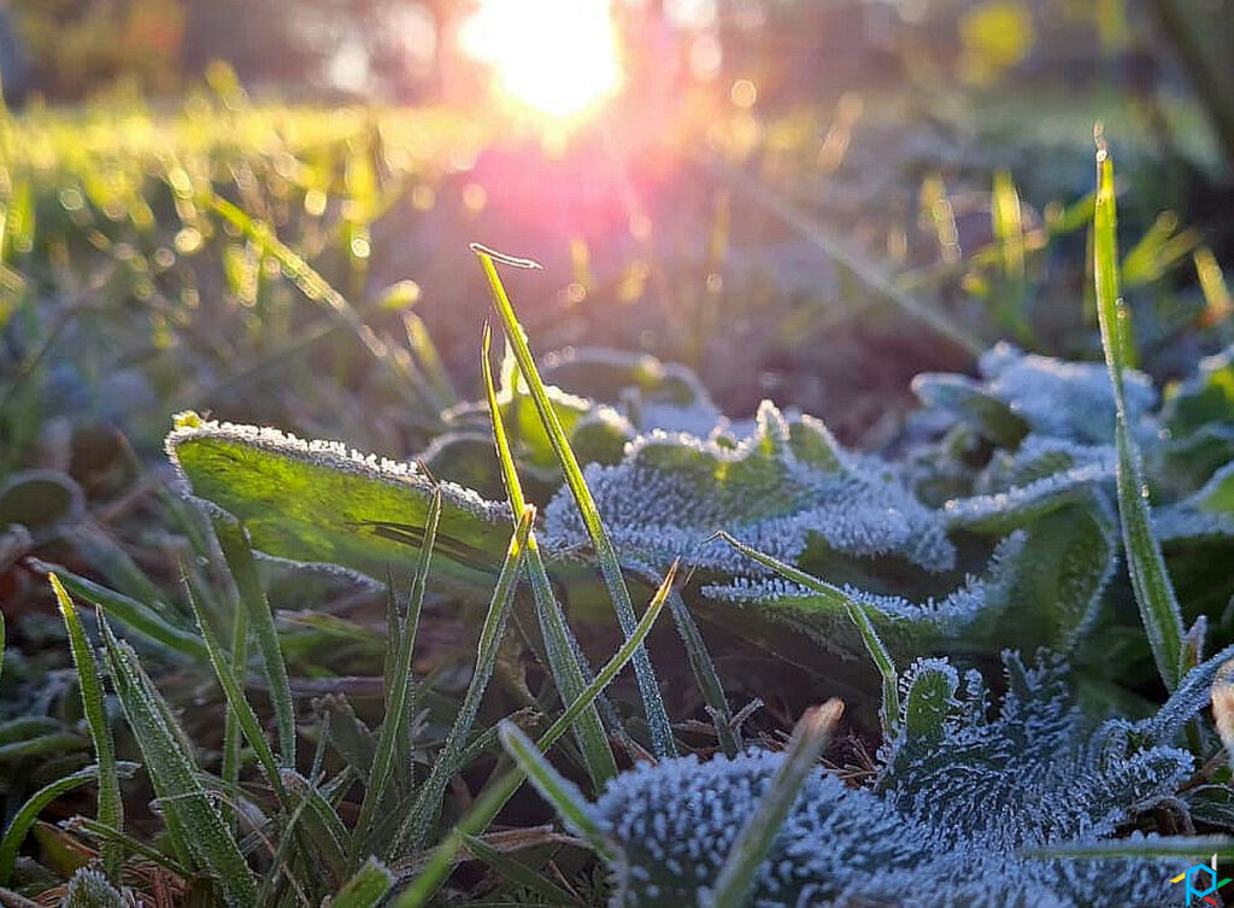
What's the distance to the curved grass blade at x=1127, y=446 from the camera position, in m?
roughly 0.203m
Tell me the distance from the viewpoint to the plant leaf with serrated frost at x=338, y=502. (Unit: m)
roughly 0.199m
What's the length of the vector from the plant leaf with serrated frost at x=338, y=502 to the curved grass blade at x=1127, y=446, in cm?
roughly 9.3cm
